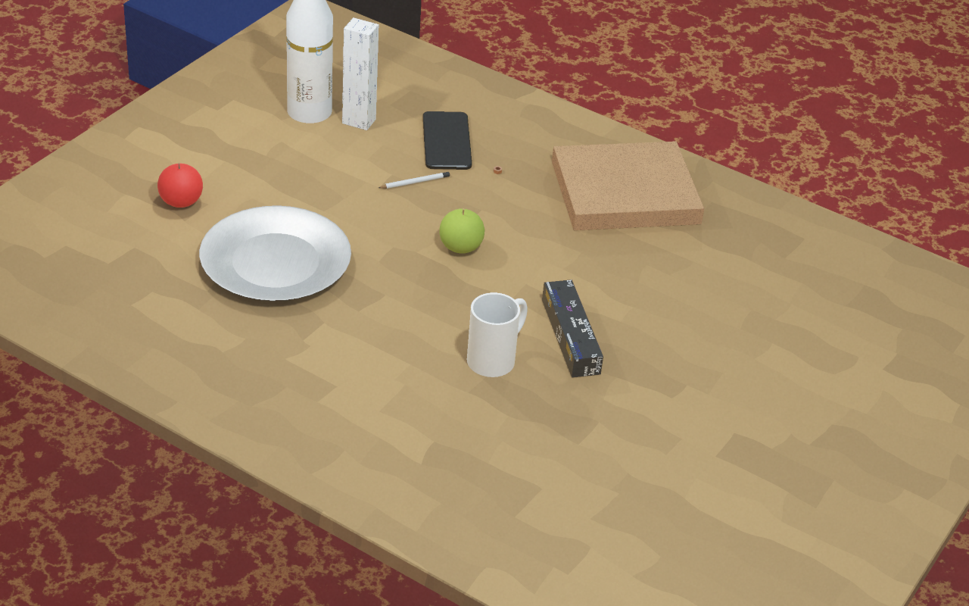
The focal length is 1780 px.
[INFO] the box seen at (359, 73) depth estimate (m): 2.9
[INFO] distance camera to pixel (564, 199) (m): 2.9
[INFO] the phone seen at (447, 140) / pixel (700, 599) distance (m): 1.0
